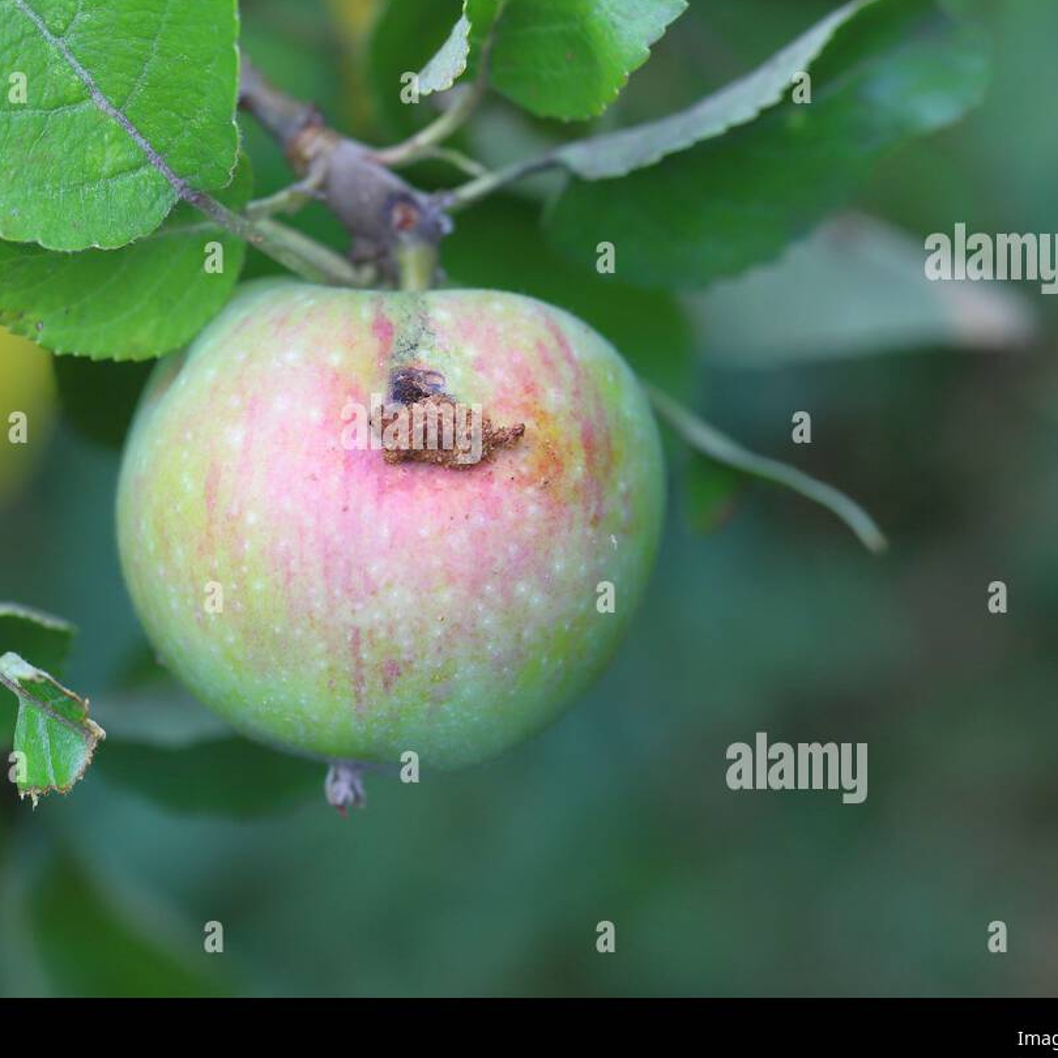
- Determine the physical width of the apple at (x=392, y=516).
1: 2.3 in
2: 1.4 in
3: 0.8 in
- 1
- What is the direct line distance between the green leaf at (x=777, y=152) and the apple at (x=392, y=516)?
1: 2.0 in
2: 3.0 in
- 2
